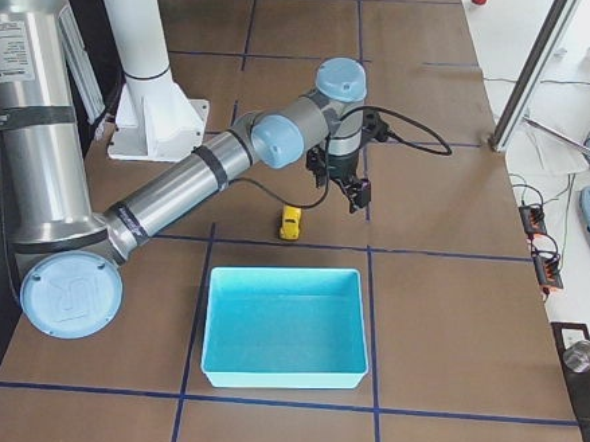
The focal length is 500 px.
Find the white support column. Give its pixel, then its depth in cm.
(155, 120), 137.1 cm
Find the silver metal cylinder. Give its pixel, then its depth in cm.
(583, 355), 109.0 cm
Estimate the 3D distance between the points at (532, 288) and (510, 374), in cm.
24.2
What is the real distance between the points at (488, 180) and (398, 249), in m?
0.368
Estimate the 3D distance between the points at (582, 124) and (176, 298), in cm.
146.9
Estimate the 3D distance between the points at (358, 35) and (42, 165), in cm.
149.6
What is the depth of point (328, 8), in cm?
188.5
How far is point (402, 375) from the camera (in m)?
1.052
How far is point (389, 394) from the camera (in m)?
1.028
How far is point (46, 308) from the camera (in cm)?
59.7
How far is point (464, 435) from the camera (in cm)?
97.9
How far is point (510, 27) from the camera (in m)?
2.009
